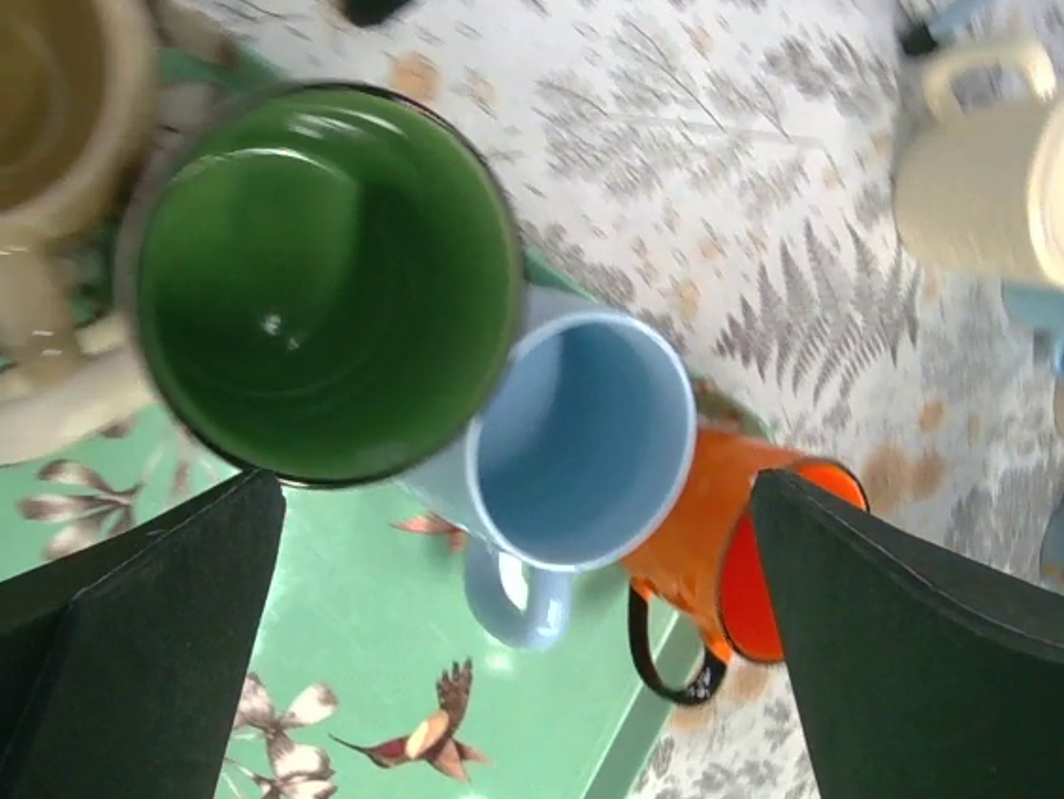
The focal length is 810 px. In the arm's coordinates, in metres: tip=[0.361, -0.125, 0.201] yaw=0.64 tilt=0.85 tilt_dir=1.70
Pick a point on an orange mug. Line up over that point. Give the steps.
Orange mug: pixel (692, 564)
Going straight down, the gripper lands at: (304, 361)
Error right in the image ≈ 0.137 m
Error up in the image ≈ -0.085 m
Image right, in the arm's axes = (cos(yaw), sin(yaw)) = (cos(0.64), sin(0.64)) = (0.802, 0.597)
Image up, in the arm's axes = (-sin(yaw), cos(yaw)) = (-0.597, 0.802)
Move = error right · image right + error up · image up = 0.137 · (0.802, 0.597) + (-0.085) · (-0.597, 0.802) = (0.161, 0.014) m
Target = tip + move = (0.361, -0.125) + (0.161, 0.014) = (0.522, -0.111) m
Length of the move = √(0.161² + 0.014²) = 0.162 m
Lined up to begin with (within 0.02 m)? 0.162 ≥ 0.02, so no
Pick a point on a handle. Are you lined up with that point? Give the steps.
Handle: pixel (532, 628)
Going straight down, the gripper lands at: (304, 361)
Error right in the image ≈ 0.062 m
Error up in the image ≈ -0.093 m
Image right, in the arm's axes = (cos(yaw), sin(yaw)) = (cos(0.64), sin(0.64)) = (0.802, 0.597)
Image up, in the arm's axes = (-sin(yaw), cos(yaw)) = (-0.597, 0.802)
Move = error right · image right + error up · image up = 0.062 · (0.802, 0.597) + (-0.093) · (-0.597, 0.802) = (0.105, -0.038) m
Target = tip + move = (0.361, -0.125) + (0.105, -0.038) = (0.466, -0.163) m
Length of the move = √(0.105² + (-0.038)²) = 0.112 m
Lined up (within 0.02 m)? 0.112 ≥ 0.02, so no
